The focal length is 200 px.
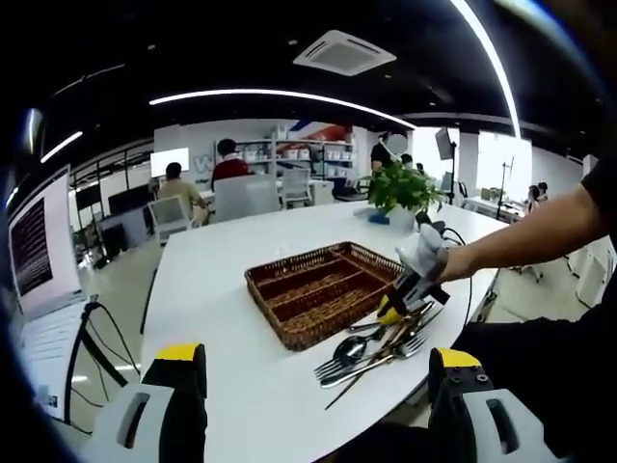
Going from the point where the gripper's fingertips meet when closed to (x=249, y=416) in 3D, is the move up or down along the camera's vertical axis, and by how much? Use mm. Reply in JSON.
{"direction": "down", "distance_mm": 182}

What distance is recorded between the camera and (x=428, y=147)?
4261mm

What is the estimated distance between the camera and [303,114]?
464.5 cm

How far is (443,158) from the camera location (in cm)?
184.4

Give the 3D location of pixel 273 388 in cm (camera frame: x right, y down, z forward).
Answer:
(-7.0, 21.0, 25.1)

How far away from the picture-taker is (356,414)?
0.21m

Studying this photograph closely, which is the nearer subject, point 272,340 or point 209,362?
point 209,362

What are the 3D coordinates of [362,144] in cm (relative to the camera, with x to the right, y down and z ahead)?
(131.2, -323.3, 558.0)

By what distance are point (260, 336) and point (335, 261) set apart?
0.914 feet

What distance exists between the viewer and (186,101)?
2733 millimetres

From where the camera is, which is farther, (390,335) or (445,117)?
(445,117)

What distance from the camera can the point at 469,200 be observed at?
2.59 m

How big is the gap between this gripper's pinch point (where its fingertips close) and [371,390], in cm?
21.8

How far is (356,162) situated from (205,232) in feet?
18.55

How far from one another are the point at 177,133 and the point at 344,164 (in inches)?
183.46

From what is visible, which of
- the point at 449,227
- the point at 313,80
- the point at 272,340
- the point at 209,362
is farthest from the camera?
the point at 313,80

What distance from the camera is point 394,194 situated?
2.811 feet

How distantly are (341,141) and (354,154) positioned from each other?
1.839 ft

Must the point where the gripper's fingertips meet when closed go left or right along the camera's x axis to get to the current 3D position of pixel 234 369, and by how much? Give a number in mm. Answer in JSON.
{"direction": "left", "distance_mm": 138}

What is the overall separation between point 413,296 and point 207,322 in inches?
16.36

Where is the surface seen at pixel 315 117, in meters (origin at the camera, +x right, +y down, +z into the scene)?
(-0.101, -3.663, 4.794)

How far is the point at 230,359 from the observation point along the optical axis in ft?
0.96

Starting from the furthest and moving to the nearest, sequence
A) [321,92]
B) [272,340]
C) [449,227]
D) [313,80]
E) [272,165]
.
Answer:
[272,165]
[321,92]
[313,80]
[449,227]
[272,340]

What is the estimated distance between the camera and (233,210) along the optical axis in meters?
1.23

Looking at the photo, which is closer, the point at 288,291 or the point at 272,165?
the point at 288,291

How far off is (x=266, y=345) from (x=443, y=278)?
332 millimetres

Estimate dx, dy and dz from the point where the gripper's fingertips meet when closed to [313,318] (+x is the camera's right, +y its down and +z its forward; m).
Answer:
(-0.009, 0.089, 0.270)
